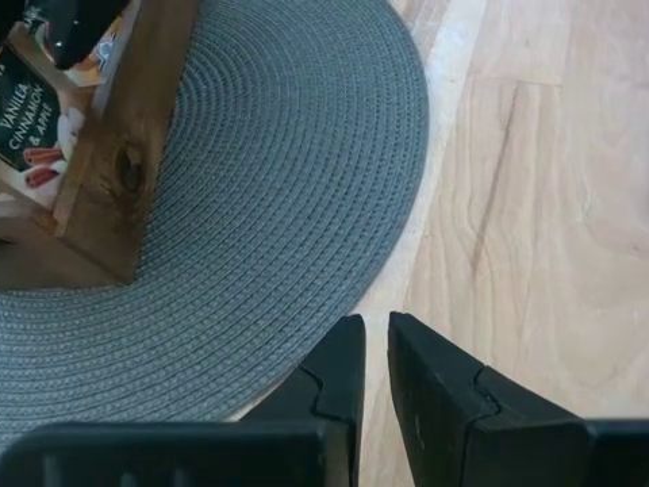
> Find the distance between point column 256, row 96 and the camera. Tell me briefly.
The camera is 260mm from point column 256, row 96.
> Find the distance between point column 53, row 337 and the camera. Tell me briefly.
The camera is 211mm from point column 53, row 337.
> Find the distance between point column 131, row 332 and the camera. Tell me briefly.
The camera is 203mm from point column 131, row 332.
